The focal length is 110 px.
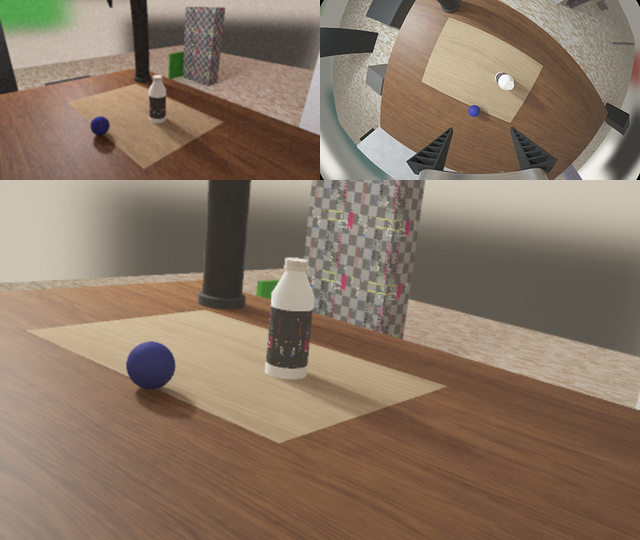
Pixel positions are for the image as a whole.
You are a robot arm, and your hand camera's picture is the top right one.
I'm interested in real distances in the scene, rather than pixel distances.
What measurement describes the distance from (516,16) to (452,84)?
447mm

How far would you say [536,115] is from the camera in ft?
1.832

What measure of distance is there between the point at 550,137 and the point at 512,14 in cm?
76.5

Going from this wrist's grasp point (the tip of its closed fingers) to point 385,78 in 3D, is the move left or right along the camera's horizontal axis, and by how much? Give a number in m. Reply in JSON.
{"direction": "left", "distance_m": 0.578}

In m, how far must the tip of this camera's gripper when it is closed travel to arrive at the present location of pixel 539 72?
0.465

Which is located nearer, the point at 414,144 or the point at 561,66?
the point at 561,66

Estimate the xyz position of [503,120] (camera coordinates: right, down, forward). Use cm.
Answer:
(12.5, 16.2, 56.6)

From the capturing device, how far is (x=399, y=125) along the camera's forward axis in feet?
1.940

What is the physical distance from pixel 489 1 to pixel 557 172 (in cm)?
153.1

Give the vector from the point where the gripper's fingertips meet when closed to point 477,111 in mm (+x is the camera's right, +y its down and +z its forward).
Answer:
(-13, 33, 332)

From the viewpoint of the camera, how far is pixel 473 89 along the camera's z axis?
0.522 m

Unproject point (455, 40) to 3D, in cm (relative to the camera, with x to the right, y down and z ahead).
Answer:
(-11.1, -22.2, 46.3)

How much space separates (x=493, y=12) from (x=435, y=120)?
24.64 inches

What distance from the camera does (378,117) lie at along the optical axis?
1527 mm

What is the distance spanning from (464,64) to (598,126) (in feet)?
4.394

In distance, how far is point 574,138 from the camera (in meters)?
0.624

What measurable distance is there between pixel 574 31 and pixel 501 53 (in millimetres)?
1661

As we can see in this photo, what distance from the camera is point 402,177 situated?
42.0 cm

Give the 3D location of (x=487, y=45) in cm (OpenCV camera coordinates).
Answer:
(3.2, -20.0, 46.8)

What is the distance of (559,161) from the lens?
694mm

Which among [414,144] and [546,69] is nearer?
[546,69]

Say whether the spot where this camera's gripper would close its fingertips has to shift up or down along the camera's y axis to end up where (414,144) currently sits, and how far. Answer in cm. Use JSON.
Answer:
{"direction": "down", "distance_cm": 31.8}

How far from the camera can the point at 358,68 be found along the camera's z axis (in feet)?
4.145

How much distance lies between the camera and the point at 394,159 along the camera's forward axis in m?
0.489
